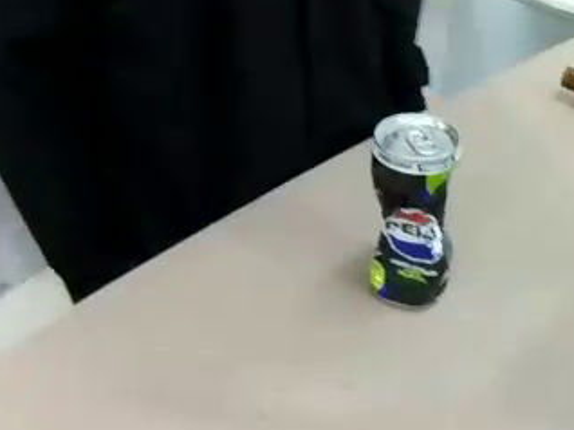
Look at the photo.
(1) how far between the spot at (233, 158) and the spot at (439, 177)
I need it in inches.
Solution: ~10.2 inches
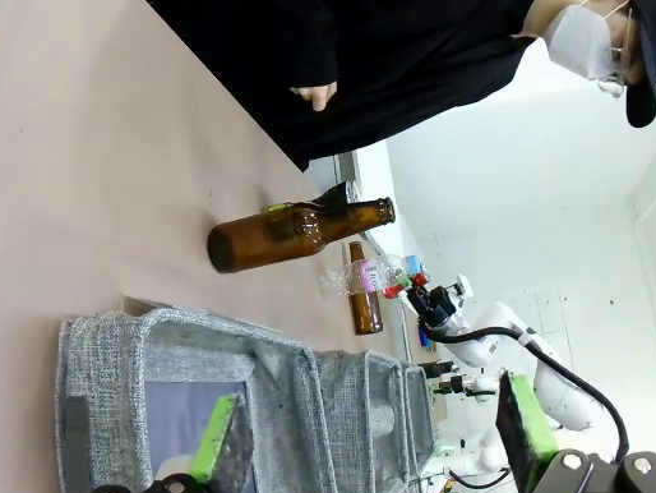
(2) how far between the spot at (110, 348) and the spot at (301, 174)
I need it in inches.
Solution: ~23.3 inches
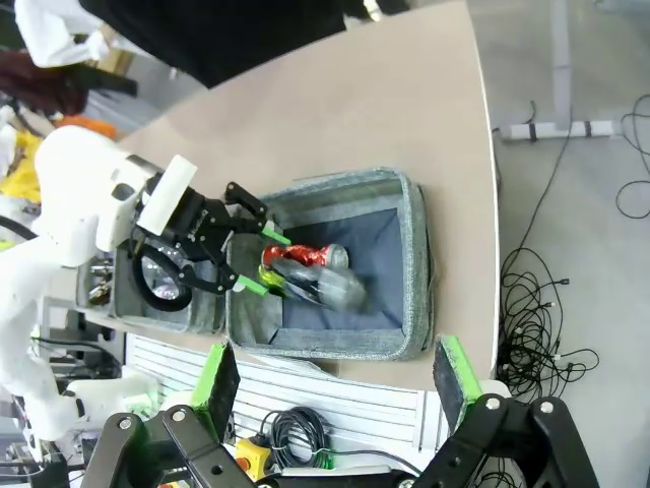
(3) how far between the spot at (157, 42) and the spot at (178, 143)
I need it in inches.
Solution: ~10.3 inches
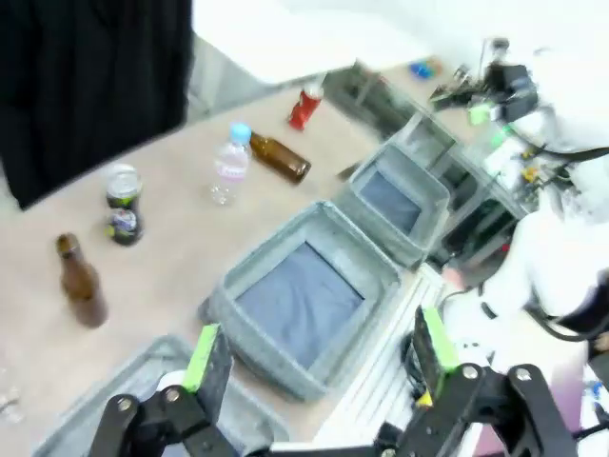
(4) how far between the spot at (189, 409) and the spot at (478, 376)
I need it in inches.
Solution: ~3.4 inches
